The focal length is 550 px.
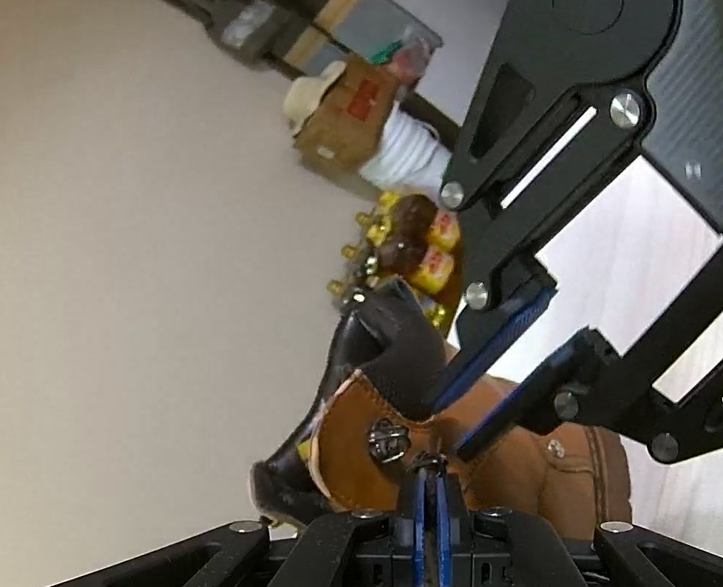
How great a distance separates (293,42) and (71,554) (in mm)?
2252

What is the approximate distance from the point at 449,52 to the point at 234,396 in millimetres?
1803

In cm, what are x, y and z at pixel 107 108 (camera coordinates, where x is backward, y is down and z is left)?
(-188.8, -72.5, 98.3)

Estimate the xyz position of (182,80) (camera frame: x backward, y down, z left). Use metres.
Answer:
(-2.091, -0.889, 0.752)

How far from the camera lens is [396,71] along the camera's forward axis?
7.384 ft

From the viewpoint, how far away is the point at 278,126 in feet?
7.482

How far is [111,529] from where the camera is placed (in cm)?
151.8

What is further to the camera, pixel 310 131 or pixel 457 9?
pixel 457 9

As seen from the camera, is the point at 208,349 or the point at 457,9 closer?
the point at 208,349

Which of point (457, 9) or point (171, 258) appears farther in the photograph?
point (457, 9)

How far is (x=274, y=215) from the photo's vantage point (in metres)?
2.161

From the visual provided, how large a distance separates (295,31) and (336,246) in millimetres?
1059

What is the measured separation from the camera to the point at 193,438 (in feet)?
5.771

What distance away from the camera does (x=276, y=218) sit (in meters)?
2.161

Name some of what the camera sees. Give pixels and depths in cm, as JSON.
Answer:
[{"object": "white tabletop", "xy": [646, 279], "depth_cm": 32.0}]

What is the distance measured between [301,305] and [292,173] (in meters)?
0.563

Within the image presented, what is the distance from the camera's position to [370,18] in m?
2.341

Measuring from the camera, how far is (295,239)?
7.151ft
